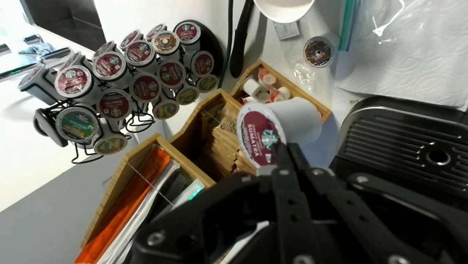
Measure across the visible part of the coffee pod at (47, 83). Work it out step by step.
Physical size ≈ 4.2 cm
Opposite edges: (35, 97), (55, 76)
Size in the image = √((55 - 35)² + (97 - 76)²) = 29 px
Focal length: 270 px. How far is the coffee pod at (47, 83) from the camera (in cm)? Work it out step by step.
Depth = focal length × physical size / size in the image = 270 × 4.2 / 29 = 39.1 cm
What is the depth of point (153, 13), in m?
0.640
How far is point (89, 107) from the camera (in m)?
0.377
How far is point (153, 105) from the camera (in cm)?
48.2
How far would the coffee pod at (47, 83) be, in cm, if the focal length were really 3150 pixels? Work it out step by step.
Depth = focal length × physical size / size in the image = 3150 × 4.2 / 29 = 456.2 cm
